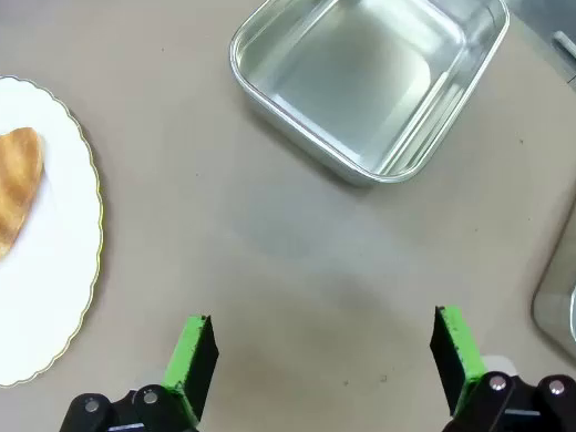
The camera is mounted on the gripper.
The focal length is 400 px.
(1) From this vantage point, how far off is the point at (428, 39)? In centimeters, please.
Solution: The depth is 27.4 centimetres.
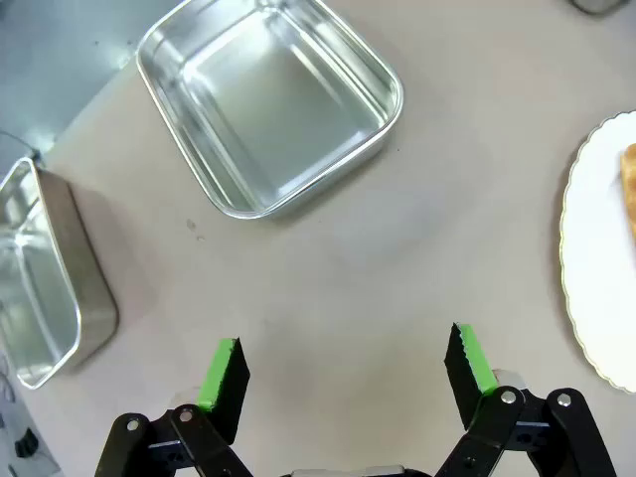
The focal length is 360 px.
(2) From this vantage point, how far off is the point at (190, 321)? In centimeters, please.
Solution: The depth is 25.5 centimetres.
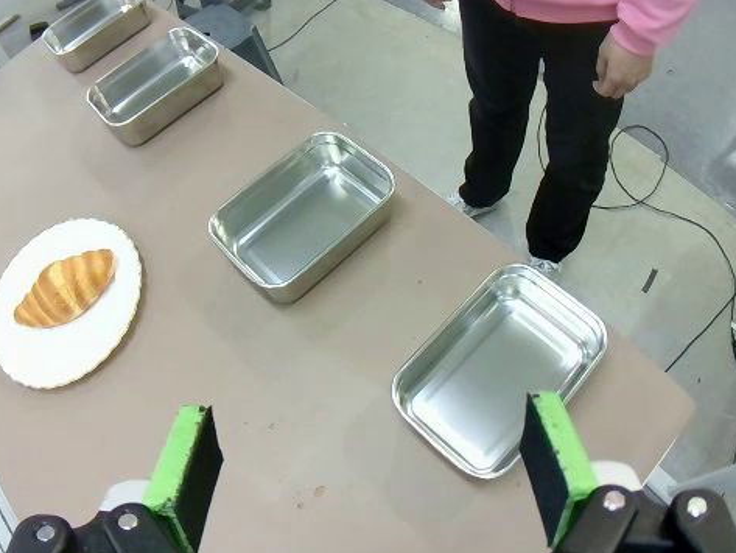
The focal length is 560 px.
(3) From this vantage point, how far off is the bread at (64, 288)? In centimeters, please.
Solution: The depth is 57.6 centimetres.
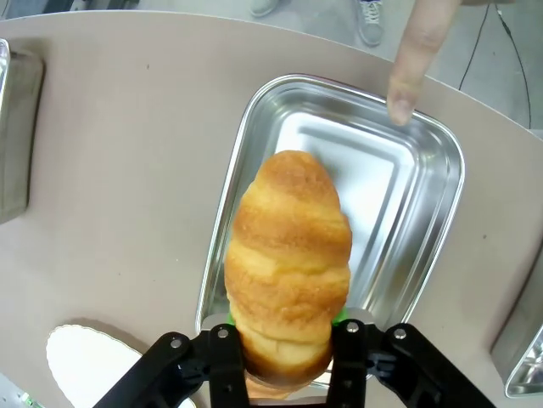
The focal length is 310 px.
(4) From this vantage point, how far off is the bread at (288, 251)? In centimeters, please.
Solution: The depth is 9.7 centimetres.
